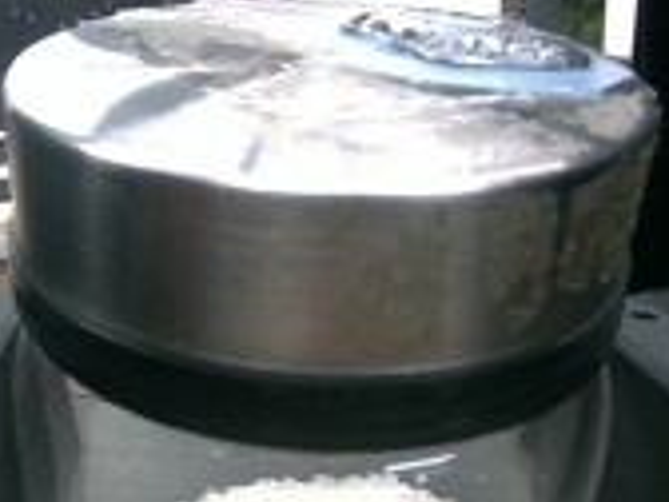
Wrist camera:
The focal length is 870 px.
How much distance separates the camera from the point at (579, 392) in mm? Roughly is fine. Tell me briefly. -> Looks like 74 mm.
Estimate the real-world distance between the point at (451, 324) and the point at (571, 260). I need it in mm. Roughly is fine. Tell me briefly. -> Approximately 11 mm.
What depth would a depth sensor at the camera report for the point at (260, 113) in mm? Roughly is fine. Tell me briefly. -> The point at (260, 113) sits about 67 mm away.
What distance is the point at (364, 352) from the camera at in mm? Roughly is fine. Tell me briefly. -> 61 mm from the camera.
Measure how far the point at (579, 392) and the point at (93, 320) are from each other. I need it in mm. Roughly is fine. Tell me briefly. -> I get 40 mm.
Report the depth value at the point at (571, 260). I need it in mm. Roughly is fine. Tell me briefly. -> Estimated at 66 mm.
